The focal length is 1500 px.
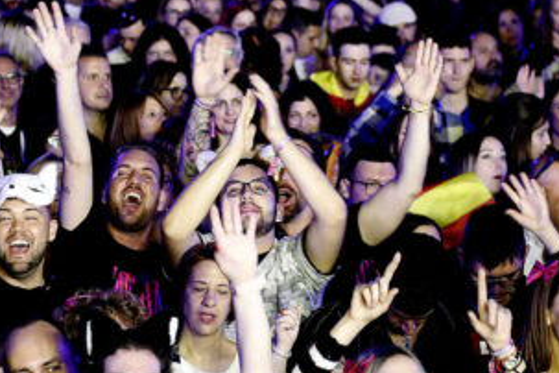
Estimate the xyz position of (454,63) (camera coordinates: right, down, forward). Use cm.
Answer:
(87, -61, 745)

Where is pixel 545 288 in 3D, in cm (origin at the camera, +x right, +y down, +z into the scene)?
(81, 31, 456)

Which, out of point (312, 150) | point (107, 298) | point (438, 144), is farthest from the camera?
point (438, 144)

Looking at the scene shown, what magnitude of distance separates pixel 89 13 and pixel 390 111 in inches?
87.2

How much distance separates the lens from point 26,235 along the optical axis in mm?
4774

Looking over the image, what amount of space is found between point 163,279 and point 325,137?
175cm

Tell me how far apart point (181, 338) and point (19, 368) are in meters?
0.59

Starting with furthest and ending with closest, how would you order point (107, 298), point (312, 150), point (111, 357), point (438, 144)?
1. point (438, 144)
2. point (312, 150)
3. point (107, 298)
4. point (111, 357)

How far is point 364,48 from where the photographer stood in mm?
7650

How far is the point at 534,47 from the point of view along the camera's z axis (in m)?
8.67

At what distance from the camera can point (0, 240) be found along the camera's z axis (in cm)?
478

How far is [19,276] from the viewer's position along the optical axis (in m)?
4.80

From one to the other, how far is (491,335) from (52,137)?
2.70 metres

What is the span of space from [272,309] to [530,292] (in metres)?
0.89

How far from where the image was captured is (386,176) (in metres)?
5.75

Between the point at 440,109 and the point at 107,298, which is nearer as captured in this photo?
the point at 107,298

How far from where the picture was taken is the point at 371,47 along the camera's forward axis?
8192 millimetres

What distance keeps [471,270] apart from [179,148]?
55.3 inches

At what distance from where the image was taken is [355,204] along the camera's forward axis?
5.60 meters

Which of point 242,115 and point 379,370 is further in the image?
point 242,115

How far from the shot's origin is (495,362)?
13.5 feet

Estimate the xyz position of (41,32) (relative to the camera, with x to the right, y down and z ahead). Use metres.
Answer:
(-0.83, -0.54, 5.27)

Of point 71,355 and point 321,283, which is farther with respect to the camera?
point 321,283
